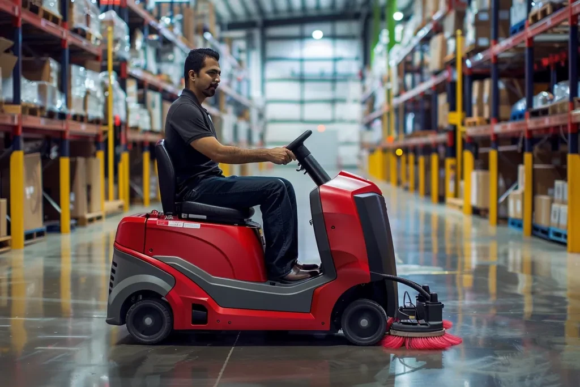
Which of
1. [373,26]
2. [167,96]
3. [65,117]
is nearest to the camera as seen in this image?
[65,117]

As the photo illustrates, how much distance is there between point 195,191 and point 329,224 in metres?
0.73

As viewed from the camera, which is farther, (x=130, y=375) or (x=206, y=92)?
(x=206, y=92)

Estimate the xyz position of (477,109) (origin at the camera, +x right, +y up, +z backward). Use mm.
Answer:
(3104, 1386, -11477)

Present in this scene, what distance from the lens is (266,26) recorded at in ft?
136

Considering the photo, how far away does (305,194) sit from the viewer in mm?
16422

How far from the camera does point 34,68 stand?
8500 mm

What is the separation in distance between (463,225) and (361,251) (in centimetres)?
730

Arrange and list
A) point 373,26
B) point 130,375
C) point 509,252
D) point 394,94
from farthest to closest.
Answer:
point 373,26, point 394,94, point 509,252, point 130,375

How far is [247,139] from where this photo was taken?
2900 centimetres

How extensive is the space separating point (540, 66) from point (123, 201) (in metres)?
7.67

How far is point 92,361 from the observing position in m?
3.31

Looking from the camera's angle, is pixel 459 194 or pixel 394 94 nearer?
pixel 459 194

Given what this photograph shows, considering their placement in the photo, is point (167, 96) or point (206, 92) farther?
point (167, 96)

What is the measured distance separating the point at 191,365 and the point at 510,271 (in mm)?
3805

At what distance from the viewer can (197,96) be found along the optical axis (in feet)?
12.4

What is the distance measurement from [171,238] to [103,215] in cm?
789

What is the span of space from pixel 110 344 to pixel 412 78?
53.7 ft

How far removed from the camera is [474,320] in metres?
4.17

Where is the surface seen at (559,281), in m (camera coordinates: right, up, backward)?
(2.16, -0.71, -5.57)

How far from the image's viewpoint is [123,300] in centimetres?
358

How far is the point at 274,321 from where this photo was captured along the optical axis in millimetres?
3465

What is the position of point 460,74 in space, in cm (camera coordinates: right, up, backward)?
(315, 219, -1280)
